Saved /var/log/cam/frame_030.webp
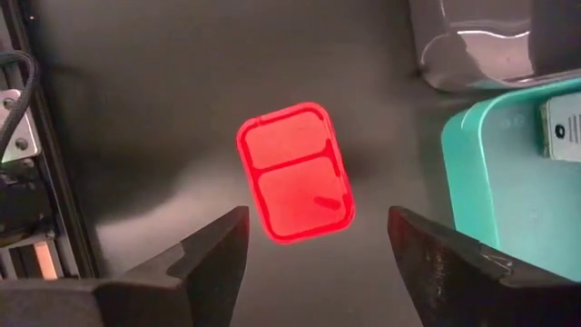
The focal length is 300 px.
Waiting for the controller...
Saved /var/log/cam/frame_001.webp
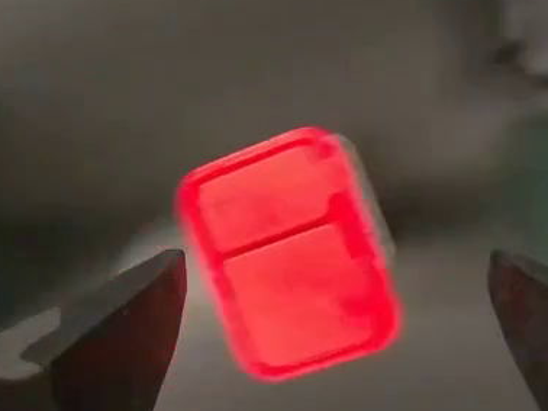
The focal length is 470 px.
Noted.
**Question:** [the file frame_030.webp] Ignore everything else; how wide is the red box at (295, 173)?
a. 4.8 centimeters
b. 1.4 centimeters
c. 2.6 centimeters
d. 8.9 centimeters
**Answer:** a. 4.8 centimeters

